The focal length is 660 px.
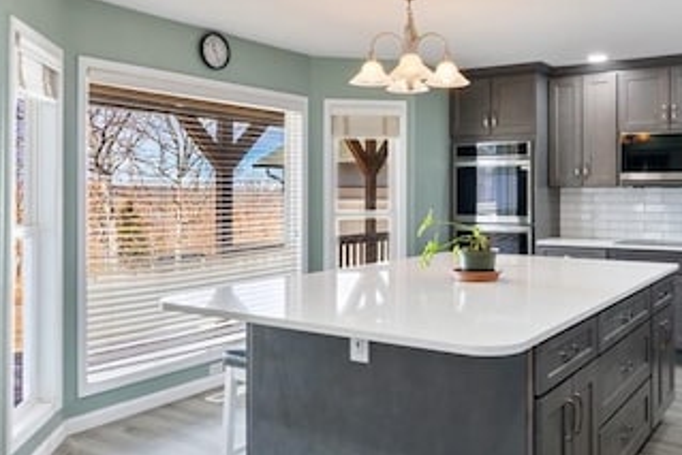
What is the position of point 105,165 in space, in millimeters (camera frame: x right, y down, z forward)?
(-1361, -378, 4029)

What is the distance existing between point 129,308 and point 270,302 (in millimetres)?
1957

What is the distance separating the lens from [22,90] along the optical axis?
3.23 m

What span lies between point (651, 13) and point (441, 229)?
2568 mm

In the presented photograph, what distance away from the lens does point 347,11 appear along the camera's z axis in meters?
3.87

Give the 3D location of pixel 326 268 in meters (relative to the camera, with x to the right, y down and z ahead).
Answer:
(-0.10, 0.31, 5.33)

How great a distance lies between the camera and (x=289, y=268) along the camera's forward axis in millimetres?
5193

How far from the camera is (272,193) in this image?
16.6 feet

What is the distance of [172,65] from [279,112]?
40.8 inches

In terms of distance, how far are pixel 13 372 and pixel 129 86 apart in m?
1.69

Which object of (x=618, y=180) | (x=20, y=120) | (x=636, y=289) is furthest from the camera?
(x=618, y=180)

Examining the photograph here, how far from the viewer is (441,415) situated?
2.22m

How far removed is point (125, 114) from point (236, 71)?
903 millimetres

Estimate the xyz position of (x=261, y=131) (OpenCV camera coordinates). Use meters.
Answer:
(-0.57, -0.73, 4.96)

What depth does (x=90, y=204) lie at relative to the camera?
3967 mm

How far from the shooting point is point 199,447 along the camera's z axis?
359 cm

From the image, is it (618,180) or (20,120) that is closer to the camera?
(20,120)

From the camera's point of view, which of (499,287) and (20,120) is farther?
(20,120)

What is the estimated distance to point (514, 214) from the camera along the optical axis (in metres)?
5.52

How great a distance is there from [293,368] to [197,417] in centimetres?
173

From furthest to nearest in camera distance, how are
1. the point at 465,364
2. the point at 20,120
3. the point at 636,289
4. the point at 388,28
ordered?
the point at 388,28
the point at 20,120
the point at 636,289
the point at 465,364

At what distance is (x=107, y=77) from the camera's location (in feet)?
12.9

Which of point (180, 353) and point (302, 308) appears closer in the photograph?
point (302, 308)
